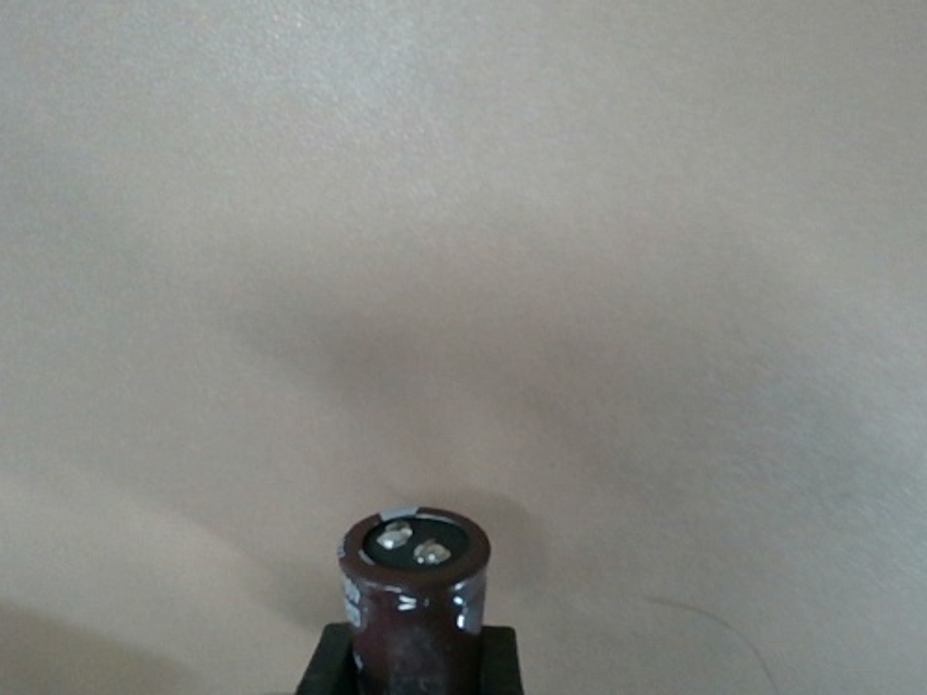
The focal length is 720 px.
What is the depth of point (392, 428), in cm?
18.3
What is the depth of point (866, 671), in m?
0.195
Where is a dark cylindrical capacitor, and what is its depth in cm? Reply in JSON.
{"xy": [417, 662], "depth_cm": 13.8}
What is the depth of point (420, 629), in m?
0.135
